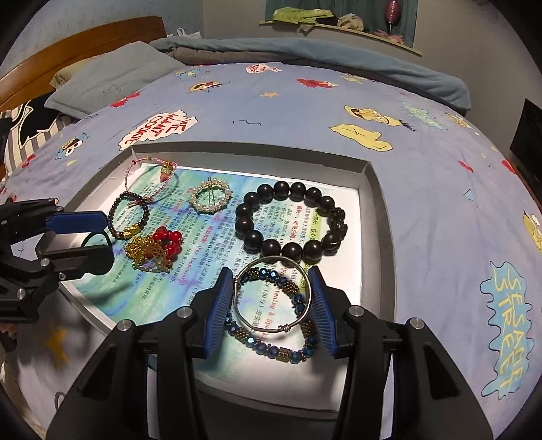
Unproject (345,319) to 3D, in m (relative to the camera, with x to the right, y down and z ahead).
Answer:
(0.031, 0.040, 0.074)

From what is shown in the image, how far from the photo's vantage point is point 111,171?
0.206 metres

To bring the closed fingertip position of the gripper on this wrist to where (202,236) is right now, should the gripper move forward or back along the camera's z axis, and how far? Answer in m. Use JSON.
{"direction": "forward", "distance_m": 0.032}

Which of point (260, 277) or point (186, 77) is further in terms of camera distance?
point (186, 77)

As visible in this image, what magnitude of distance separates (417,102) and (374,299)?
2.554 feet

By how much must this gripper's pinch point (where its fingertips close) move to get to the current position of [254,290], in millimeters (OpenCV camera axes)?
(-10, 8, 0)

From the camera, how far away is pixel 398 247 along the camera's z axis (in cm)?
14.7

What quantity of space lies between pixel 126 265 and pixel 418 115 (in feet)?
2.186

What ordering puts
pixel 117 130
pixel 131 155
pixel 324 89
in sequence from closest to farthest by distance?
pixel 131 155 → pixel 117 130 → pixel 324 89

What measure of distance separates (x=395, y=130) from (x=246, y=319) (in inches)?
15.47

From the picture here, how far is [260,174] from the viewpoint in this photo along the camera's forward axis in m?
0.208

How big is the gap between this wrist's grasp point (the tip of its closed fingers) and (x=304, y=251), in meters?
0.031

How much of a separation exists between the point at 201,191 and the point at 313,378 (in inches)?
7.25

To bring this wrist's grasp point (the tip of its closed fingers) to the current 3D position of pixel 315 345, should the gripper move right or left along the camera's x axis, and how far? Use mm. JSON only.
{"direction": "right", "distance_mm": 25}

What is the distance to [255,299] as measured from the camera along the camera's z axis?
0.126 metres

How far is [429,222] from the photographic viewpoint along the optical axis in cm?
16.3

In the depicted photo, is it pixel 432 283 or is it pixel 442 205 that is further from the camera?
pixel 442 205

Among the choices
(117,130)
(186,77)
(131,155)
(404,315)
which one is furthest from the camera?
(186,77)

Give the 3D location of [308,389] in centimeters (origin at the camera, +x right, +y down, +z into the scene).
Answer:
(2.2, 9.1, 8.4)

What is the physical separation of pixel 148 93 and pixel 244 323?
2.515 feet

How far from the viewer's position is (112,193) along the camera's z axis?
0.209 meters

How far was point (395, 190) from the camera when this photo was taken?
0.642ft

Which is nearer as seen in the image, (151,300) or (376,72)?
(151,300)

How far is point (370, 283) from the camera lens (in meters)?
0.117

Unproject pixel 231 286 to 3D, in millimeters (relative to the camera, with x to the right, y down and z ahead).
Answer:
(-21, 38, 117)

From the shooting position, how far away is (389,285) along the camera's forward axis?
9.5 cm

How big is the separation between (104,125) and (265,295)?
0.593 m
